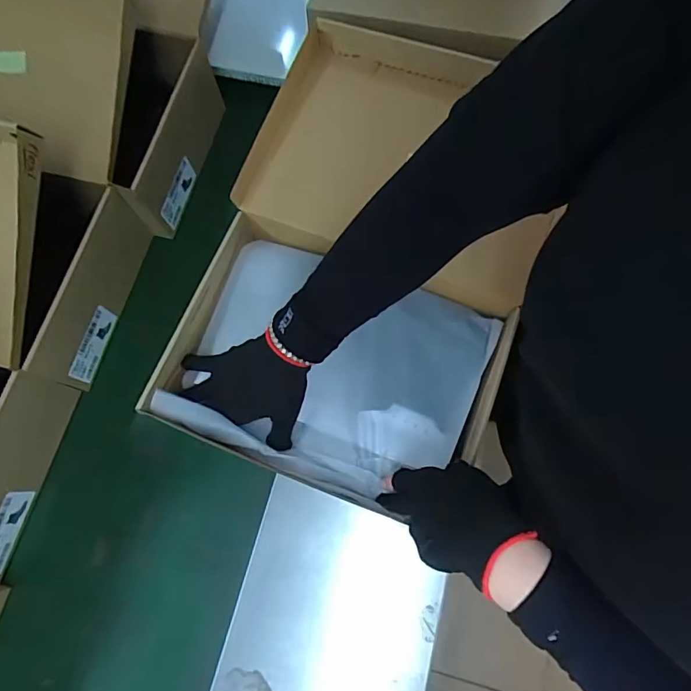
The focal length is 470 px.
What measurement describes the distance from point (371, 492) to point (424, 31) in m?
0.547

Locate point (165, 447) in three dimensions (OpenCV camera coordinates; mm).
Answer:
(-247, 140, 645)

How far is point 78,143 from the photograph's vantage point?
0.709m

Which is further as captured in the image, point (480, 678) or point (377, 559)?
point (480, 678)

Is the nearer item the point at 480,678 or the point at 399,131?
the point at 399,131

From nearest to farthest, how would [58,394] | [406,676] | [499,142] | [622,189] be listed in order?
[622,189] < [499,142] < [406,676] < [58,394]

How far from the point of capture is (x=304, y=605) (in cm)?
54.8

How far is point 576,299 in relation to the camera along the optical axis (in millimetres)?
301

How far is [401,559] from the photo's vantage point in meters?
0.552

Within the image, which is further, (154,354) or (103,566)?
(154,354)

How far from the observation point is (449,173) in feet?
1.123

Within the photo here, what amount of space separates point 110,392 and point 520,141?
0.605m

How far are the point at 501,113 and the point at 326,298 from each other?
7.78 inches

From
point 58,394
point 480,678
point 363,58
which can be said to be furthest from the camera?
point 480,678

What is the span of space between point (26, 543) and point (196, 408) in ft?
1.134

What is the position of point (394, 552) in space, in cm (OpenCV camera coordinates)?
(5.9, 24.6, 55.5)

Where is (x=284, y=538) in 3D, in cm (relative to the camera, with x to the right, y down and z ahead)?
(-7.4, 23.2, 56.2)

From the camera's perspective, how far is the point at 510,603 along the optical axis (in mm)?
319

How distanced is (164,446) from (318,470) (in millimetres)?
274

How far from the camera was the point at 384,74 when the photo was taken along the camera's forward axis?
1.871 ft

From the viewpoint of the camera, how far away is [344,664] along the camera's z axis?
52.8 cm

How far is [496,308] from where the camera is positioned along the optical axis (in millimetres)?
511

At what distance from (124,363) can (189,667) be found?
40.2 centimetres
